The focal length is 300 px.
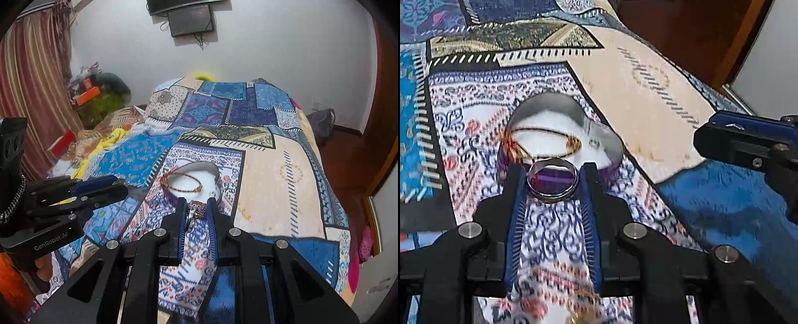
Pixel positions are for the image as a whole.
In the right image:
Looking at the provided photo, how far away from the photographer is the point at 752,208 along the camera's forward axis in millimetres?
253

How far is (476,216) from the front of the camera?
0.09 meters

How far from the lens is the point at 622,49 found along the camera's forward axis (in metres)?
0.42

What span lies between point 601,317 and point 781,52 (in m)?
1.22

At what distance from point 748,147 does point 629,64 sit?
298 millimetres

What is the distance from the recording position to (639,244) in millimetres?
81

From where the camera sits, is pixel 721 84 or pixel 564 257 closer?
pixel 564 257

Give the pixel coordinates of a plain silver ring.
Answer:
(553, 182)

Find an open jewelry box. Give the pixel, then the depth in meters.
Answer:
(548, 102), 0.275 meters

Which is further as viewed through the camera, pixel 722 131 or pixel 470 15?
pixel 470 15

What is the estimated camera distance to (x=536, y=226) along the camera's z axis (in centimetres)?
21.6

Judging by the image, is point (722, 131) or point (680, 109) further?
point (680, 109)

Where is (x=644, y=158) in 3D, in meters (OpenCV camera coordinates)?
(0.044, -0.002, 0.295)

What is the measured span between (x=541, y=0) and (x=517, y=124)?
0.47 m

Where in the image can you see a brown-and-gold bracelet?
[543,141]

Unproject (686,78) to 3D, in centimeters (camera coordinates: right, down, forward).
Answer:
(13.0, -11.5, 41.7)

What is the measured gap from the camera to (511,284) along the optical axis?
0.08 meters

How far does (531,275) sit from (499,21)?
0.47 meters

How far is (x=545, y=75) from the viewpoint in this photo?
0.34 meters

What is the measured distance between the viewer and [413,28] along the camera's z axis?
0.41 m
